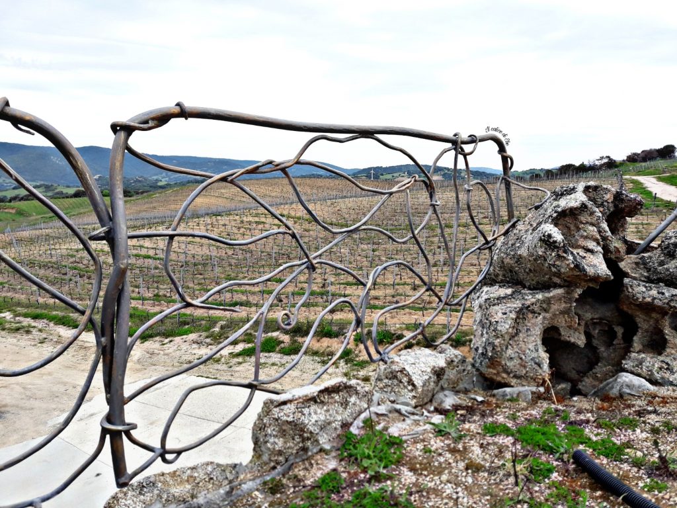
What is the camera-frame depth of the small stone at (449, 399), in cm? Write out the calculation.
Edge pixels: (431, 401), (463, 401)
Real span across the line of sight ≈ 22.1 cm
Apparent span = 463 − 431 = 32 px
Focal length ≈ 500 px
Distance = focal length × real span / apparent span = 500 × 22.1 / 32 = 345.3 cm
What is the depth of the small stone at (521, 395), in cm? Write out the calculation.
Edge pixels: (491, 393), (543, 393)
Real span across the line of sight ≈ 37.4 cm
Apparent span = 543 − 491 = 52 px
Distance = focal length × real span / apparent span = 500 × 37.4 / 52 = 359.6 cm
